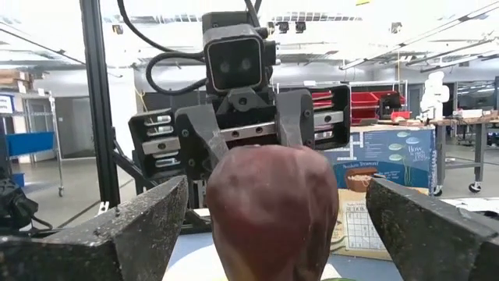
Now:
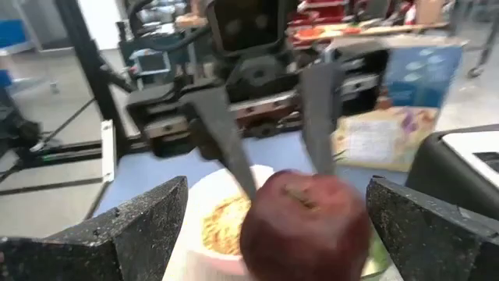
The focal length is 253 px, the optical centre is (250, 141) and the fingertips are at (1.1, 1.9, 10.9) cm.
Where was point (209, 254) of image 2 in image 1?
out of view
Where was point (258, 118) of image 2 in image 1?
[243, 143]
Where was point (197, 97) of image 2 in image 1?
[189, 109]
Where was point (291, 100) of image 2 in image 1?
[272, 126]
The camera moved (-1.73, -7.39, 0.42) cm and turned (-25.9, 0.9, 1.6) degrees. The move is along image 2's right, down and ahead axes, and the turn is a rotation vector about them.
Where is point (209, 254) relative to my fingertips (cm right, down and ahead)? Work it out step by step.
In image 1: out of view, so can't triangulate
Depth ≈ 30.1 cm
Right of the camera = (x - centre x) * depth / focal length = (209 - 250) * 30.1 / 253 = -4.9 cm
Down from the camera = (y - centre y) * depth / focal length = (254 - 141) * 30.1 / 253 = 13.4 cm
Offset = (right, down, depth) - fingertips = (-4.9, 13.4, 30.1) - (1.1, 1.9, 10.9) = (-6.0, 11.5, 19.2) cm
Would the fingertips close on that exact spot? no
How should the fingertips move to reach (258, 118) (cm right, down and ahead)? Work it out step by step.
In image 1: (243, 143)
Lens distortion: small
Corrected for the turn = (243, 143) rotated by (25.9, -0.9, -1.6) degrees = (236, 21)
Parallax in y = 21 - 118 = -97 px
Pixels from centre = 21 - 141 = -120 px
Depth = (focal length * move down - pixels from centre * move ahead) / parallax = (253 * (-7.39) - (-120) * 0.42) / (-97) = (-1869.67 - (-50.4)) / (-97) = -1819.27 / (-97) = 18.8 cm
Right of the camera = (x - centre x) * depth / focal length = (258 - 250) * 18.8 / 253 = 0.6 cm
Down from the camera = (y - centre y) * depth / focal length = (118 - 141) * 18.8 / 253 = -1.7 cm
Offset = (right, down, depth) - fingertips = (0.6, -1.7, 18.8) - (1.1, 1.9, 10.9) = (-0.5, -3.6, 7.9) cm
Would the fingertips close on that exact spot? no
